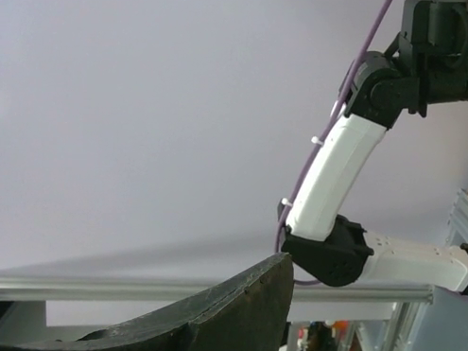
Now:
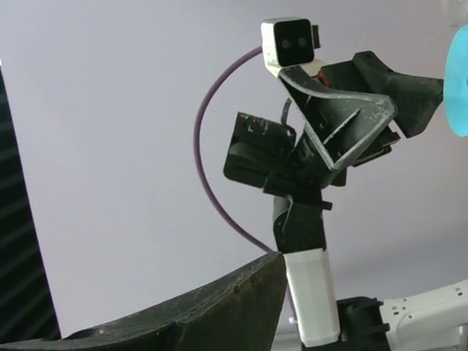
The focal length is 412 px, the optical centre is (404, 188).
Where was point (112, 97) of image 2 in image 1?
[83, 2]
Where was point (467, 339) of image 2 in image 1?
[400, 315]
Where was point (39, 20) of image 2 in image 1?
out of view
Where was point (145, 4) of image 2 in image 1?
out of view
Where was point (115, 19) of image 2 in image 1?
out of view
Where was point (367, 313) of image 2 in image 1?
moved
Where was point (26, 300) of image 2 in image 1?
out of view
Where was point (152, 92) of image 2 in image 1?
[132, 7]
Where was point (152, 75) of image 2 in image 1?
out of view
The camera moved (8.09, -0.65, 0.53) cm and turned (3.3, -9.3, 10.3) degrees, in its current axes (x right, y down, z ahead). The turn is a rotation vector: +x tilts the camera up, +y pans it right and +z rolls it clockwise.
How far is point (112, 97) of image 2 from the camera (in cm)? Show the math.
Match in image 1: (83, 2)
Lens distortion: too large to triangulate
Estimated depth ≈ 70.4 cm
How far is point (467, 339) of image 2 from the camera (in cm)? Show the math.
Match in image 1: (400, 315)
Lens distortion: small
Corrected for the turn = (400, 315) rotated by (-3.3, 9.3, -10.3) degrees = (494, 336)
Disparity in x = 494 − 467 = 27 px
Pixels from centre = 494 − 404 = 90 px
Depth = (focal length × move right − pixels from centre × move ahead) / disparity = (412 × 8.09 − 90 × 0.53) / 27 = (3333.08 − 47.7) / 27 = 3285.38 / 27 = 121.7 cm
